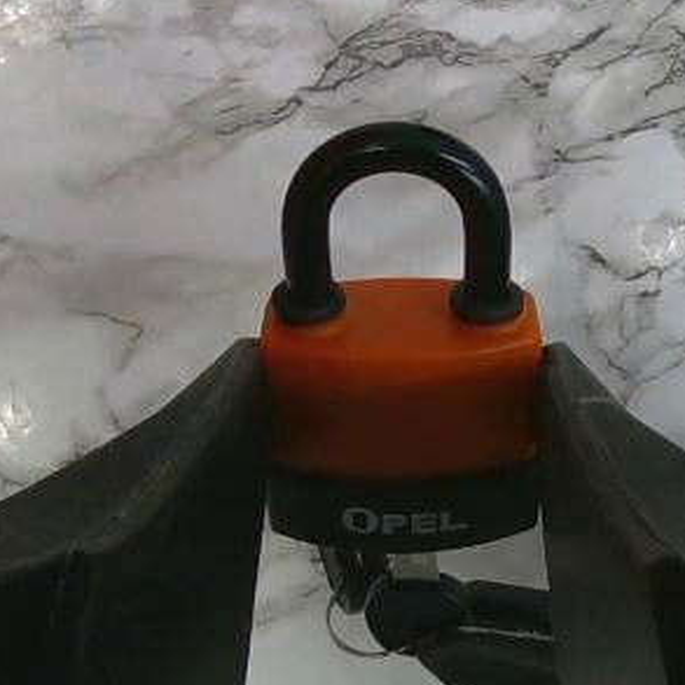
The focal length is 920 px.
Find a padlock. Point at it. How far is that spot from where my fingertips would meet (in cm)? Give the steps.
Where the fingertips would meet: pixel (406, 363), depth: about 14.9 cm
Padlock: pixel (400, 377), depth: about 13.0 cm
Ahead = object depth - fingertip depth = 13.0 - 14.9 = -1.9 cm
Right of the fingertips: about 0.0 cm
Down from the fingertips: about 0.0 cm
Distance = sqrt(ahead^2 + right^2 + down^2) = sqrt((-1.9)^2 + 0.0^2 + 0.0^2) = 1.9 cm
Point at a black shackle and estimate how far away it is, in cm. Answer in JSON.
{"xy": [379, 148], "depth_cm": 12.7}
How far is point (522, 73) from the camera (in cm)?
23.7
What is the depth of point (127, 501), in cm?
8.5
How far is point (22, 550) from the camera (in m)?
0.070
